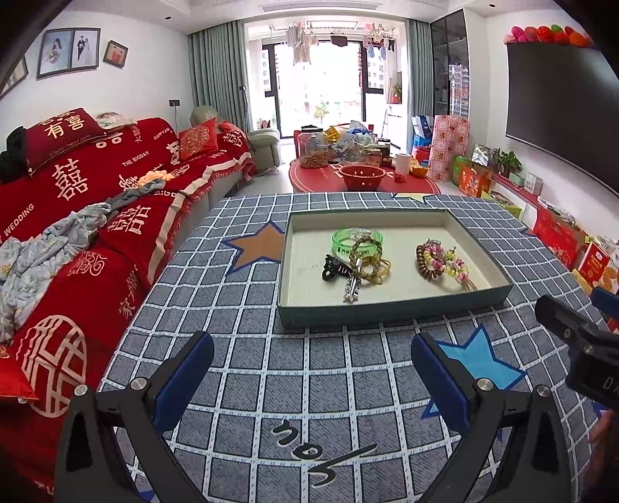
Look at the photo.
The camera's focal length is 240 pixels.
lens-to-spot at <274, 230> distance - 16.3 inches
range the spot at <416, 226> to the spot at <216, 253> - 13.9 inches
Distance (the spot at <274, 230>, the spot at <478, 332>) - 13.9 inches
